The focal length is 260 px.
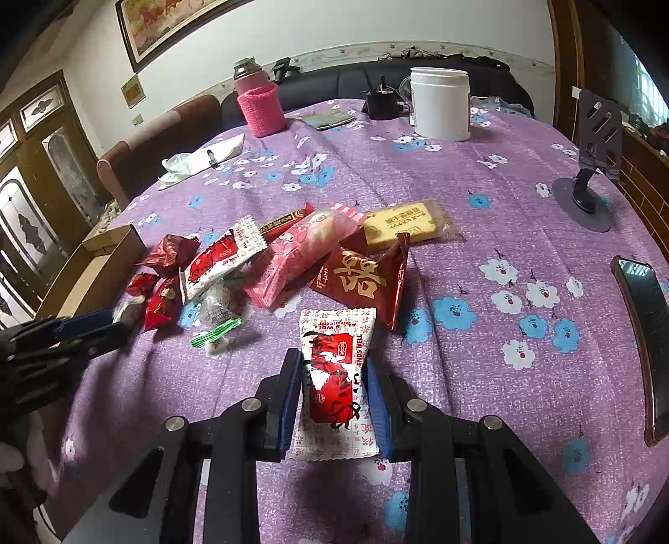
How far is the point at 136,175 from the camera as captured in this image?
3.268 ft

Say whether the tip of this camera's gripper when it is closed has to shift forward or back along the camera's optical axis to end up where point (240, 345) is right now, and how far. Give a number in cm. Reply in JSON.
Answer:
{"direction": "forward", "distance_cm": 2.2}

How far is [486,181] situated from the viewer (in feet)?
0.684

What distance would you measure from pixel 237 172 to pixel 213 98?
5.762 feet

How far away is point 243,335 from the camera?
155mm

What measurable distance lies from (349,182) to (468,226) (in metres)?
0.114

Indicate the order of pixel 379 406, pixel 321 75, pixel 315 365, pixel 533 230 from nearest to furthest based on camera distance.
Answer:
pixel 379 406 → pixel 315 365 → pixel 533 230 → pixel 321 75

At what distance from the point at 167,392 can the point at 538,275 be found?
0.265 meters

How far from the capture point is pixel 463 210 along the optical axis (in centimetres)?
18.8

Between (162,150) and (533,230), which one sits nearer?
(533,230)

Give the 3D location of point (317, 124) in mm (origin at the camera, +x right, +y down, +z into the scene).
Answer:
(-25, -303, 405)

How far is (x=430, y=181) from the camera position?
0.221 meters

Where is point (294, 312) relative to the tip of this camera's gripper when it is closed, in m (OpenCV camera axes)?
(-0.023, -0.021, 0.029)

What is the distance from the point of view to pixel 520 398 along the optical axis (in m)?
0.094

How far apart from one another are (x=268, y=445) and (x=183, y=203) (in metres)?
0.368

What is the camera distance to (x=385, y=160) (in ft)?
0.862

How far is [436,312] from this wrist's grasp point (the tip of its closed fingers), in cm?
6.4

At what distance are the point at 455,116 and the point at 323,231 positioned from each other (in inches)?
10.65

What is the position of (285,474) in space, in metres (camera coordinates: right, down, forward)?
(-0.022, 0.088, 0.098)

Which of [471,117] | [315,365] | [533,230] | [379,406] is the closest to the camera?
[379,406]

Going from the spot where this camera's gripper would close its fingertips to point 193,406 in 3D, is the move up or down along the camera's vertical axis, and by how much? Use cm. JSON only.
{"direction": "down", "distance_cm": 3.5}

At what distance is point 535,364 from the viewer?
0.335 feet

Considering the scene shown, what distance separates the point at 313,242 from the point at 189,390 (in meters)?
0.124

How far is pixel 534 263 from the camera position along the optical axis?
0.463 ft

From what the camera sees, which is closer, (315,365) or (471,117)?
(315,365)

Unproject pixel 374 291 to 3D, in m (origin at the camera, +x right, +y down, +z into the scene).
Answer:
(0.022, 0.002, 0.131)

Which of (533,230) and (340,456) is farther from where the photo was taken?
(533,230)
